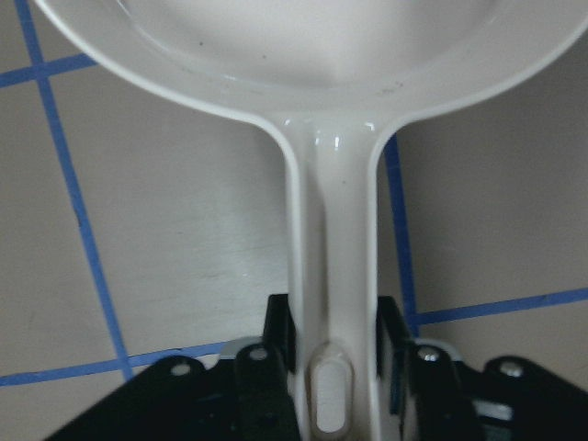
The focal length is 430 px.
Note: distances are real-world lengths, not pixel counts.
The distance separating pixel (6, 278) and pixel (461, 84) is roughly 383 millimetres.
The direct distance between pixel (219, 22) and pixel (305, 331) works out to 141 millimetres.
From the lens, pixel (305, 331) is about 153 millimetres away.
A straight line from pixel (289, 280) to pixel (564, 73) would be 264 millimetres long.
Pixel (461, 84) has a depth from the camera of 163 millimetres.
